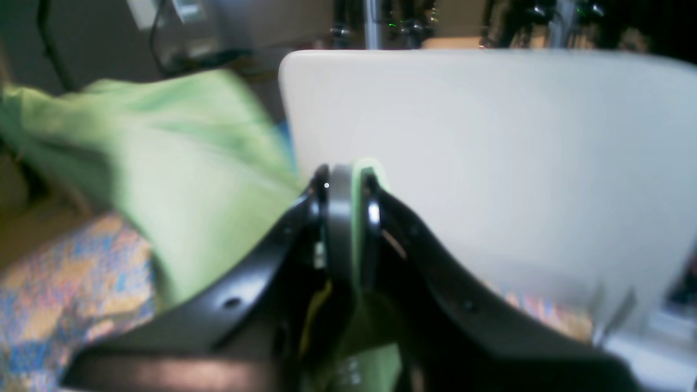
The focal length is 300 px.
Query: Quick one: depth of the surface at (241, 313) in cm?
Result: 5.5 centimetres
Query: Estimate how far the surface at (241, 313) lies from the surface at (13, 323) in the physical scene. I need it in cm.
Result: 94.2 centimetres
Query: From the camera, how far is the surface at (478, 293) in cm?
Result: 6.1 centimetres
